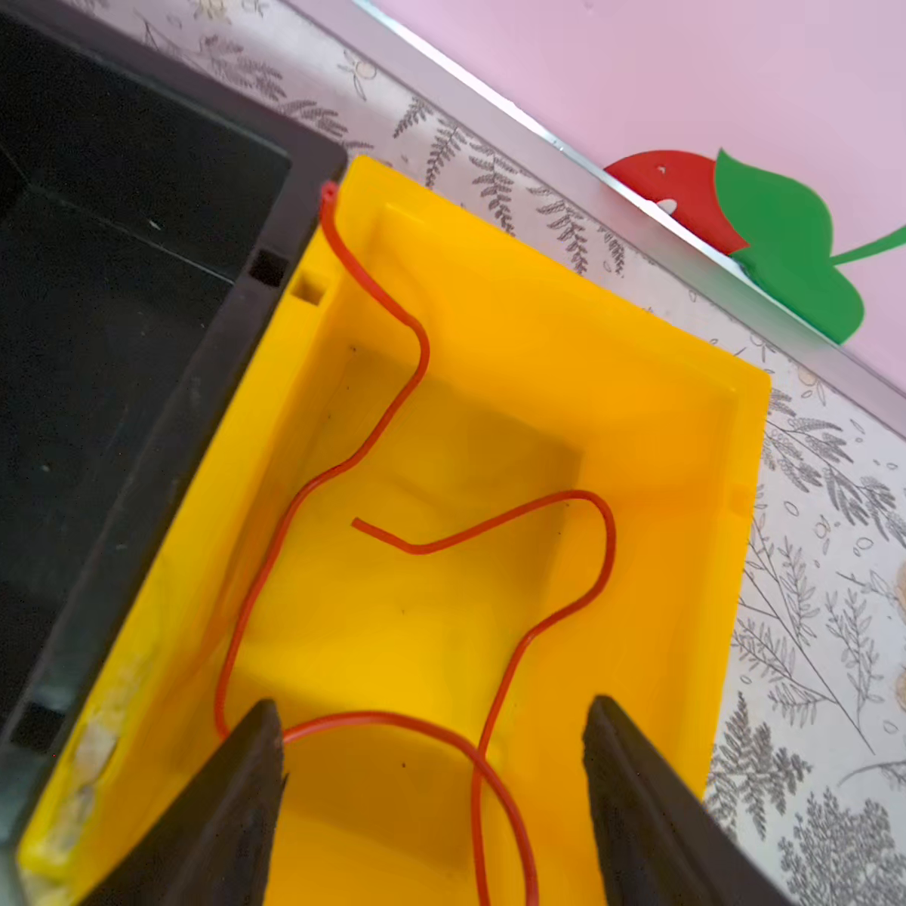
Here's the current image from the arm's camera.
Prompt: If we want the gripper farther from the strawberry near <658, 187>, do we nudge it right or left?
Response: left

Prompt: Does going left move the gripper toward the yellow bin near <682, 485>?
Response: nope

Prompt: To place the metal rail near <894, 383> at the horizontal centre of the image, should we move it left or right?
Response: left

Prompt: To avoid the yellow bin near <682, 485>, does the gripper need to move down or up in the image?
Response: down

